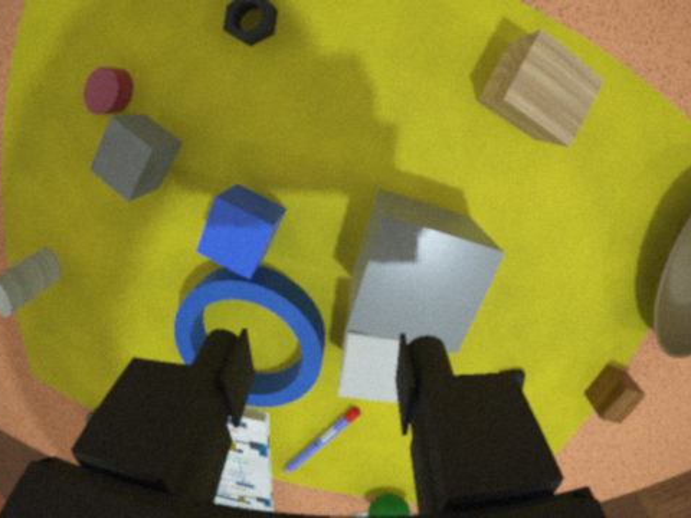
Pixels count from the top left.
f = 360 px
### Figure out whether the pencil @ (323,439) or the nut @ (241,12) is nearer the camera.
nut

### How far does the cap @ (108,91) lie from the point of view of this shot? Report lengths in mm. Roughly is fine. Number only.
167

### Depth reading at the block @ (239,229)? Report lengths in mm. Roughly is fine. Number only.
178

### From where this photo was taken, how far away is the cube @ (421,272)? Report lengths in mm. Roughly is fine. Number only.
156

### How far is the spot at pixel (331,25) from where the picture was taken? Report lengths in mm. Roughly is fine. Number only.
166

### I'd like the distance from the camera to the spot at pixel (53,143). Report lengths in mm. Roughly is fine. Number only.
196

